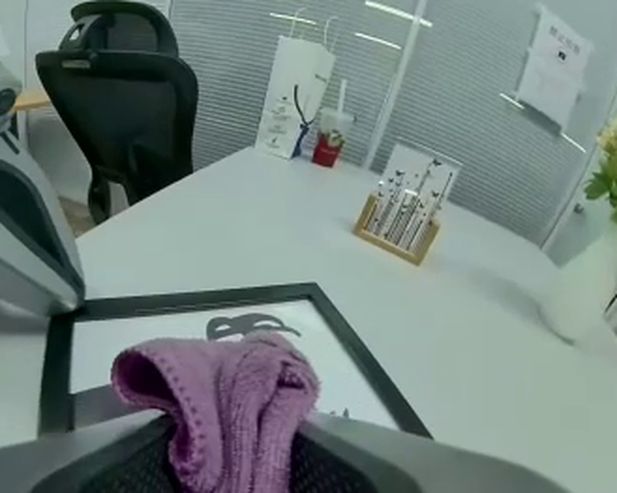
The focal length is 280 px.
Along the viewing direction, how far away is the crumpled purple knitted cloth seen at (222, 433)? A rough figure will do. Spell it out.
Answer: seven centimetres
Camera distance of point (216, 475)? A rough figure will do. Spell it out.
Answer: seven centimetres
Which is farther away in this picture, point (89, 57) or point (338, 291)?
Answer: point (89, 57)
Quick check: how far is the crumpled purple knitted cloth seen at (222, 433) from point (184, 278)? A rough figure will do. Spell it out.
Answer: sixteen centimetres
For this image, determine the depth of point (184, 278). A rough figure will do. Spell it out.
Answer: twenty-one centimetres
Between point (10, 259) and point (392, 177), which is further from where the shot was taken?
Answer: point (392, 177)
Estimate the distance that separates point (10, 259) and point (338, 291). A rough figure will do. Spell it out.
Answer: twenty-six centimetres
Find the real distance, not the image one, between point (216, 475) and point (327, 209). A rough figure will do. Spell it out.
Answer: forty-four centimetres
